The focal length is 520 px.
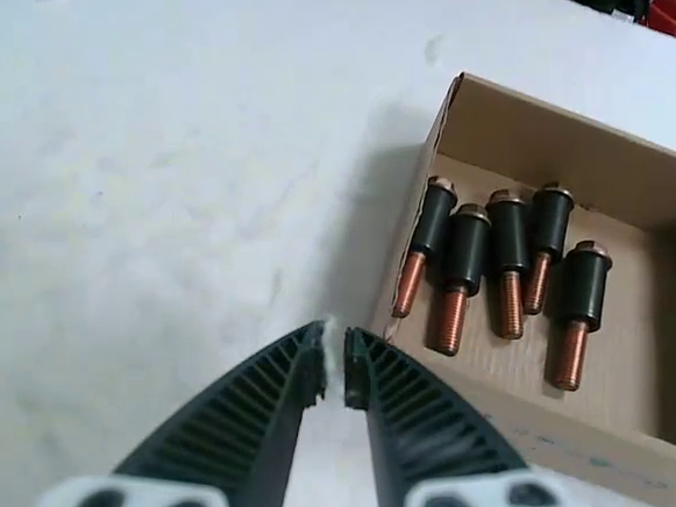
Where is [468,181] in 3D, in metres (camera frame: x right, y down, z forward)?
(0.072, -0.040, 0.287)

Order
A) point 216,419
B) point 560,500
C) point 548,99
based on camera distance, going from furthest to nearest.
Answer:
point 548,99, point 216,419, point 560,500

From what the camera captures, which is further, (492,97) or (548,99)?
(548,99)

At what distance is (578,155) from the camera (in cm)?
26.9

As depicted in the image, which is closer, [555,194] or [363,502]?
[363,502]

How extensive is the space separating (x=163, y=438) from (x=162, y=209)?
6.59 inches

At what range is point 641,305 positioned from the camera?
0.878ft

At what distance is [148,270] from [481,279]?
0.15 m

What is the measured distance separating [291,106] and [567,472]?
0.23 meters

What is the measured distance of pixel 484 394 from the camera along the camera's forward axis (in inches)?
7.11

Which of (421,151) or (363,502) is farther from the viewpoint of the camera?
(421,151)

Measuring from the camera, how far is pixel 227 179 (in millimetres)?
259

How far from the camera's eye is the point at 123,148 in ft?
0.84

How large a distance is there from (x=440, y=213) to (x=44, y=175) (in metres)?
0.18

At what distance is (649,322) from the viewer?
10.36 inches

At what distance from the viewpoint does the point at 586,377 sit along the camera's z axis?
0.24m

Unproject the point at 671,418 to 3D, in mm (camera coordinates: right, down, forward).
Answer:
(154, 76, 237)

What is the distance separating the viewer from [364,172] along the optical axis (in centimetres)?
27.8

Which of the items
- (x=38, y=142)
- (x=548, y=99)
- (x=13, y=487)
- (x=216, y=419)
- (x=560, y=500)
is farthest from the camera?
(x=548, y=99)

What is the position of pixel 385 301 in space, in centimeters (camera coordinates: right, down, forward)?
(1.9, 1.9, 20.6)

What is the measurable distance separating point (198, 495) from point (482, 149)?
0.810ft

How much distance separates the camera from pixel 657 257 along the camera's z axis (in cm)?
28.7

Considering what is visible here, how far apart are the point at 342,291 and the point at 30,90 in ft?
0.60
